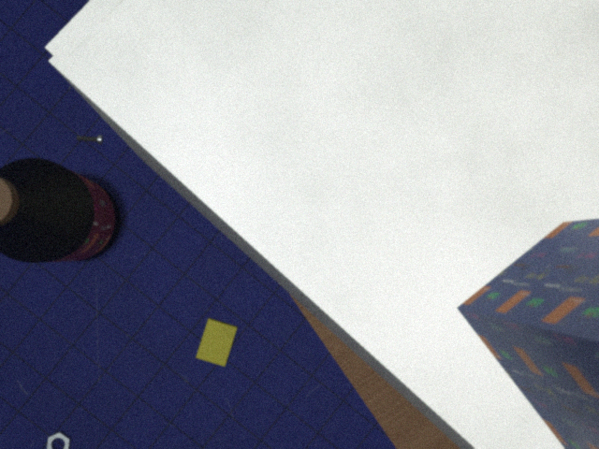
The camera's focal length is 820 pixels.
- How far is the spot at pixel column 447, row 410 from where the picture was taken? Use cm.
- 38.5 cm
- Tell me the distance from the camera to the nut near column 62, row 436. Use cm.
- 75.9 cm
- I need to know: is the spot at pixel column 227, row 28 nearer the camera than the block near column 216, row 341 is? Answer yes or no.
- yes
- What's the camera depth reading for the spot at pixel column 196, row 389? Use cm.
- 78.1 cm
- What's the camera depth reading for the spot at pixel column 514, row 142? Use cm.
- 39.2 cm
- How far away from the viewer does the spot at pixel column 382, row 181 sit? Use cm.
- 38.6 cm
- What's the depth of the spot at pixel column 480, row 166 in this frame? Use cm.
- 39.0 cm
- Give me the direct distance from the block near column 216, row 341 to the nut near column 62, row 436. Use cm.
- 16.6 cm
